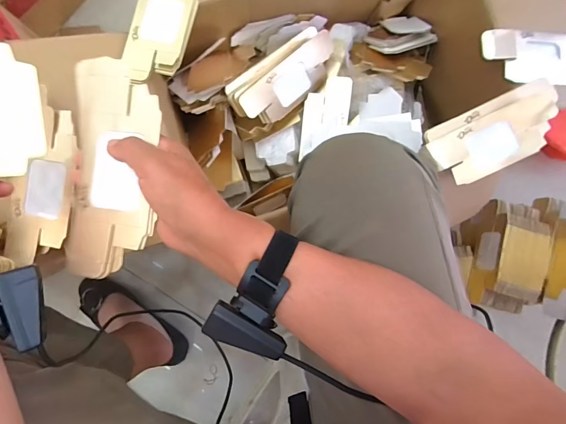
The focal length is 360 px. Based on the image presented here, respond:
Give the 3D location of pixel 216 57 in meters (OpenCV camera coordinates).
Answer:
(-0.120, -0.278, 0.638)

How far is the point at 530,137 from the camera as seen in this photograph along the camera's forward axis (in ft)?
1.685

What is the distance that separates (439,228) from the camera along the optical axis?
0.320m

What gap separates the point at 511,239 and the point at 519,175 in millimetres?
285

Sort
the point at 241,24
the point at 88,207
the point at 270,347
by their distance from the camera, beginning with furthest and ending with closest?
1. the point at 241,24
2. the point at 88,207
3. the point at 270,347

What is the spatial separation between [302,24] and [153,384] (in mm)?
753

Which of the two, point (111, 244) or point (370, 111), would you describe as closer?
point (111, 244)

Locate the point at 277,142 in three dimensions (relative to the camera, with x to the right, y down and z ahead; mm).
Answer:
(-10, -125, 637)

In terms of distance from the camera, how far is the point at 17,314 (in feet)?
0.980

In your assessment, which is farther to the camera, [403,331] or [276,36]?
[276,36]

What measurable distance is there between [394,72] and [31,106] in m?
0.549

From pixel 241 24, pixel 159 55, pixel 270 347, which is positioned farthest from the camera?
pixel 241 24

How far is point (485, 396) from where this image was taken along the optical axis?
228mm

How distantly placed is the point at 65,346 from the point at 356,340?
0.384 meters

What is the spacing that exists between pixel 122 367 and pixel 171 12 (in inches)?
21.11

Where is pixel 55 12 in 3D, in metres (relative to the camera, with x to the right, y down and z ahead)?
(-0.484, -0.425, 0.752)

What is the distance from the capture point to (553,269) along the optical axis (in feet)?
2.071

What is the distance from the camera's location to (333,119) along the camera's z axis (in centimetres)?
64.2

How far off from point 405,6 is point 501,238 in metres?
0.488

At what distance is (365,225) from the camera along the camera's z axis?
306mm

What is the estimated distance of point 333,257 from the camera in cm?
28.8

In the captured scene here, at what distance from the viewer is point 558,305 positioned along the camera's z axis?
603 millimetres

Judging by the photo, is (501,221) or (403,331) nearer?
(403,331)
